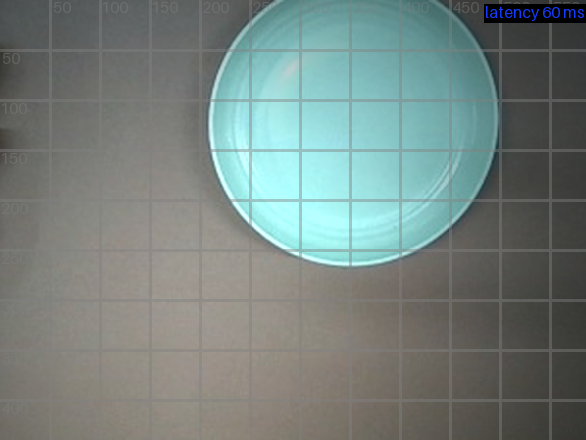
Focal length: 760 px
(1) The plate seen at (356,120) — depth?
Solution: 55.3 cm
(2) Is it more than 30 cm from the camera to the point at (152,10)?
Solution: yes
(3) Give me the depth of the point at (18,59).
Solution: 55.0 cm
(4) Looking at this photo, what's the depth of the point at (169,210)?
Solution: 57.3 cm
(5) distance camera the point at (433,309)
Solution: 58.8 cm
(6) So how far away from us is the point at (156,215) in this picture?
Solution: 57.4 cm
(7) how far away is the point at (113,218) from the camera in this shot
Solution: 57.5 cm
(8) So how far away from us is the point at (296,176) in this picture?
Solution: 56.0 cm
